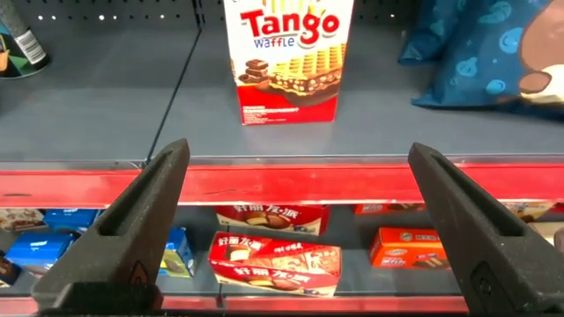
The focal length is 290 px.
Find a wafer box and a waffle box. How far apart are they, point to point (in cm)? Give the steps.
Wafer box: pixel (406, 247), depth ≈ 52.7 cm
Waffle box: pixel (286, 33), depth ≈ 22.3 cm
Offset across the image ≈ 34.5 cm
Depth offset = 52.7 - 22.3 = 30.4 cm
Straight-line distance = sqrt(offset across the image^2 + depth offset^2) = sqrt(34.5^2 + 30.4^2) = 46.0 cm
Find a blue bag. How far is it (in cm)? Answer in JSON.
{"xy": [443, 26], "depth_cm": 32.9}
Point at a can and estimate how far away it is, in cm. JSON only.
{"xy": [24, 57], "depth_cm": 35.5}
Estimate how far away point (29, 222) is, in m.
0.64
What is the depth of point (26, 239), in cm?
51.6
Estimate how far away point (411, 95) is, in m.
0.32
